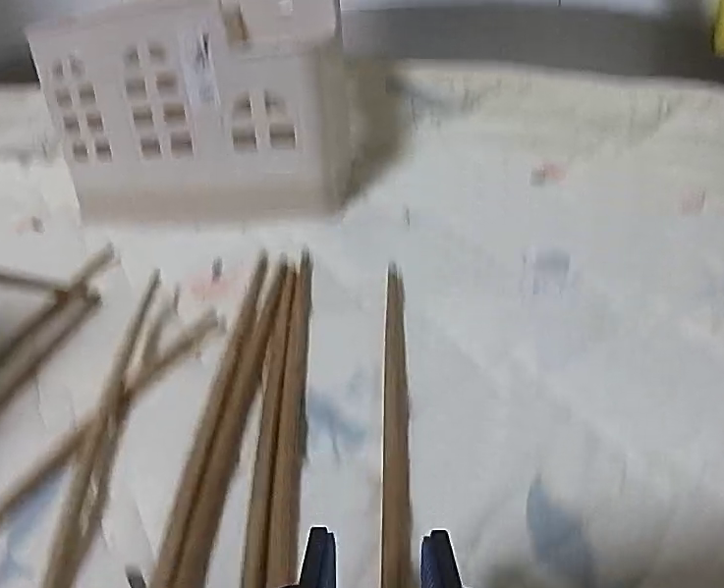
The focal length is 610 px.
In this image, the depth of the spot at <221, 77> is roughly 0.31 m.
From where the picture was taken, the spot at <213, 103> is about 0.32 m away.
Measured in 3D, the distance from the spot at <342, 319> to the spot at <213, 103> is 0.15 m.
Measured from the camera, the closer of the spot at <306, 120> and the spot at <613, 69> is the spot at <306, 120>.
